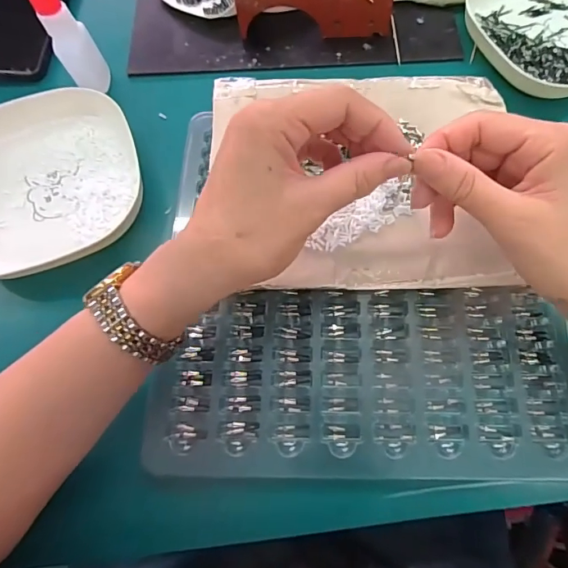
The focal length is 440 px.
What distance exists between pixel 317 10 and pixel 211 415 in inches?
12.93

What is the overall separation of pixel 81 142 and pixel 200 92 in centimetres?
10.6

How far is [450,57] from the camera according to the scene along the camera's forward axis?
36.1 cm

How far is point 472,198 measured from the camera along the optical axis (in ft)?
0.705

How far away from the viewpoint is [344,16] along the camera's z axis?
354mm

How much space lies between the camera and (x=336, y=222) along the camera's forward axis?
299mm

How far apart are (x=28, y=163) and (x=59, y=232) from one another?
68mm

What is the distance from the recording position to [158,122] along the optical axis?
361 millimetres

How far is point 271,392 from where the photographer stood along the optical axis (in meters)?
0.287

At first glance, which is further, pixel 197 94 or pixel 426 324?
pixel 197 94

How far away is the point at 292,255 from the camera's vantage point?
0.216m

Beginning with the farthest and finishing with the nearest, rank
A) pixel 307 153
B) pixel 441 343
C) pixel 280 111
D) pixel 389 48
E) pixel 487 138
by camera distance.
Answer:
pixel 389 48, pixel 441 343, pixel 307 153, pixel 487 138, pixel 280 111

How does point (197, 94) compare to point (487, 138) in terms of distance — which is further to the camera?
point (197, 94)

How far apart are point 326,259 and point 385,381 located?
0.287 ft

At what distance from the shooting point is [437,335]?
292 mm

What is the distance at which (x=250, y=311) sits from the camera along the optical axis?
0.309m

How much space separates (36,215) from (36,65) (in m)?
0.144

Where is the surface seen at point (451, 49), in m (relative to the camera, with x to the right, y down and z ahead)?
(0.151, -0.212, 0.361)

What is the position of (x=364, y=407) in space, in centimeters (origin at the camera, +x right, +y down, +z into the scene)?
(5.1, 7.4, 28.1)

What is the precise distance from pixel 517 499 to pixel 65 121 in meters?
0.415

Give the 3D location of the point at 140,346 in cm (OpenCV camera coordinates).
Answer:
(-6.7, 2.7, 21.9)

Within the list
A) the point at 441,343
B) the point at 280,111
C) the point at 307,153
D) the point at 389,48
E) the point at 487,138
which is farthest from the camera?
the point at 389,48

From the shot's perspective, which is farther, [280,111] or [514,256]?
[514,256]
